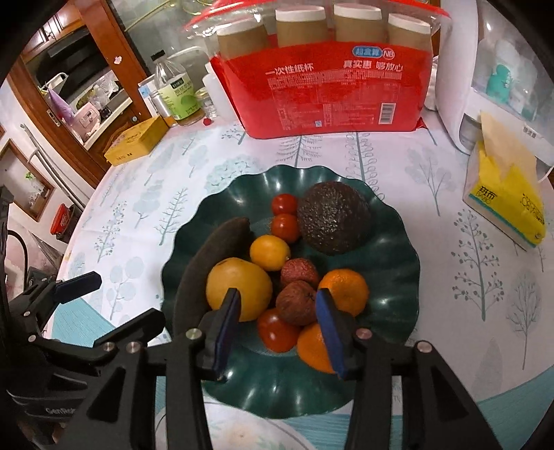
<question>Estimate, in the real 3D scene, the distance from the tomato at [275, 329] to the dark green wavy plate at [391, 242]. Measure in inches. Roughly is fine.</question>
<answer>Looks like 5 in.</answer>
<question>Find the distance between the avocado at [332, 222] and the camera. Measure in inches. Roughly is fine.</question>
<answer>Depth: 6 in.</answer>
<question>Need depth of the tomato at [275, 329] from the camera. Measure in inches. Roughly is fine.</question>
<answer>Its depth is about 6 in.</answer>
